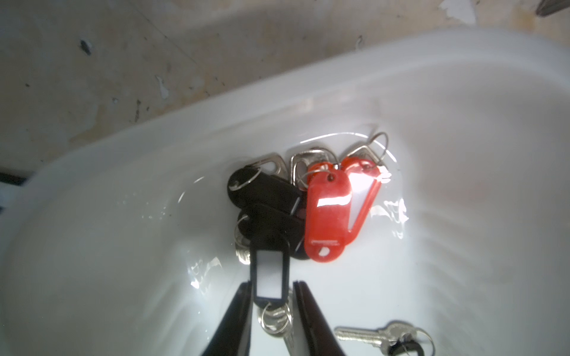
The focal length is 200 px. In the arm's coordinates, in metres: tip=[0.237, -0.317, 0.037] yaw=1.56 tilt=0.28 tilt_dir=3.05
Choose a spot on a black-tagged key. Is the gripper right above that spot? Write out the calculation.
Black-tagged key: at (270, 246)
Spot straight below the gripper: (278, 289)
Gap right in the picture ≈ -0.003 m
Gap up in the picture ≈ 0.020 m
Picture right, in the arm's axes = (cos(yaw), sin(yaw)) = (cos(1.56), sin(1.56)) = (0.011, 1.000)
Picture up, in the arm's axes = (-sin(yaw), cos(yaw)) = (-1.000, 0.011)
Move = gap right × picture right + gap up × picture up = -0.003 × (0.011, 1.000) + 0.020 × (-1.000, 0.011) = (-0.020, -0.003) m
Target = tip + move = (0.237, -0.317) + (-0.020, -0.003) = (0.217, -0.320) m
Distance to move = √((-0.020)² + (-0.003)²) = 0.02022 m
Lined up (within 0.02 m)? 0.02022 ≥ 0.02, so no
